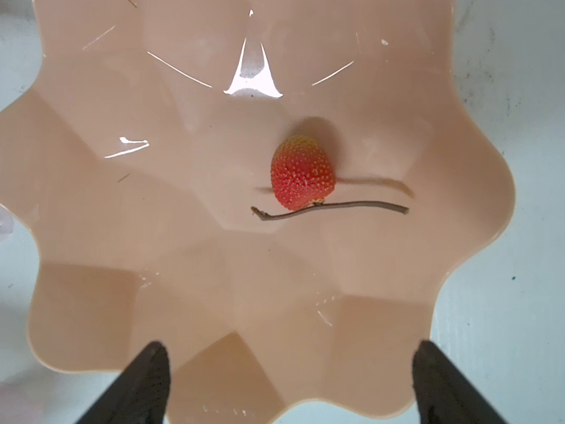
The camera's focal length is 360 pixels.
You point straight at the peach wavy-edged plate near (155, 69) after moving 8.2 centimeters left and 3.7 centimeters up.
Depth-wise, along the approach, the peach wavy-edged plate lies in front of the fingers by 15.9 centimeters.
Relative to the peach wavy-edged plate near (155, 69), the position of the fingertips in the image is lower.
